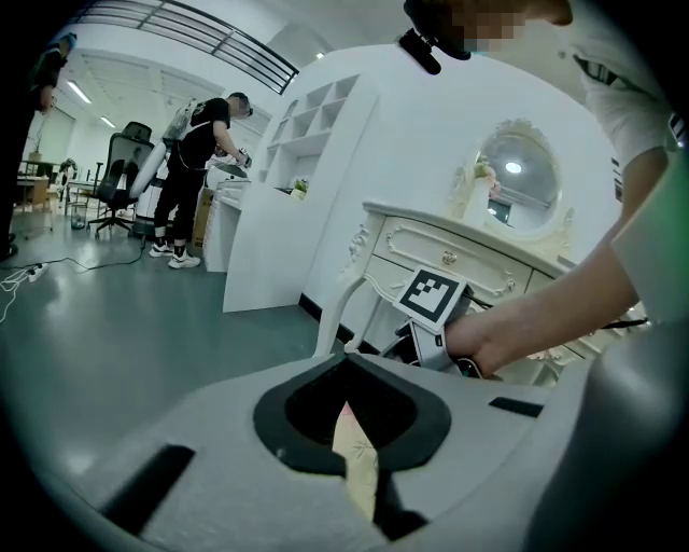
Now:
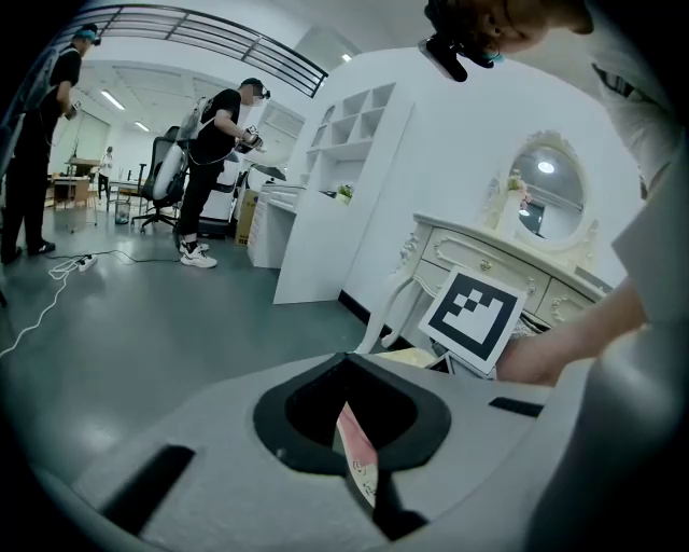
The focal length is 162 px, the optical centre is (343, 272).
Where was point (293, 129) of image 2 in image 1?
[260, 127]
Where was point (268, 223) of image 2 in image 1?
[221, 223]
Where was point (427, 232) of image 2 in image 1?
[379, 222]
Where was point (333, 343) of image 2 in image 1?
[290, 352]
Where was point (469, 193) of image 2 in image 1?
[433, 184]
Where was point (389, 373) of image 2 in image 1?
on the gripper
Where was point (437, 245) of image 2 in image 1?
[390, 236]
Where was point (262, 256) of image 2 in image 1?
[215, 259]
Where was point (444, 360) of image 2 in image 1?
on the gripper
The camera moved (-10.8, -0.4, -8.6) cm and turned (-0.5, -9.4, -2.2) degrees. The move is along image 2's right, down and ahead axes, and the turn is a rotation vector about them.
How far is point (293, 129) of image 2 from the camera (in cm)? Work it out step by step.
Same point in image 1: (260, 127)
Lens distortion: too large to triangulate
Depth by eye: about 301.7 cm
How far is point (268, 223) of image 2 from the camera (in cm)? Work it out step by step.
Same point in image 1: (221, 223)
Lens distortion: too large to triangulate
Depth by eye: about 129.8 cm
